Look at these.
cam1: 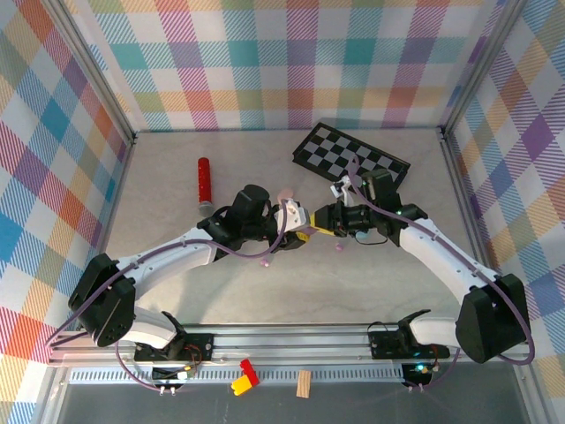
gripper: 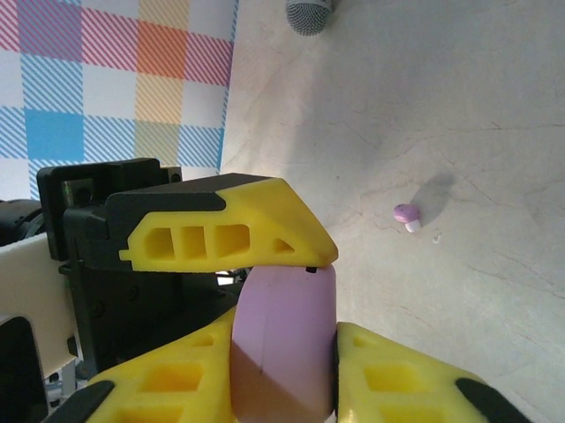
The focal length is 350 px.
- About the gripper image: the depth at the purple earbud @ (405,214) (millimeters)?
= 286
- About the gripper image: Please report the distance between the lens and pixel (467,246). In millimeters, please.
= 253
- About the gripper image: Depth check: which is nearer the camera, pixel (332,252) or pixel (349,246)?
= pixel (332,252)
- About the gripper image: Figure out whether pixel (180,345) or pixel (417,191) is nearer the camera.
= pixel (180,345)
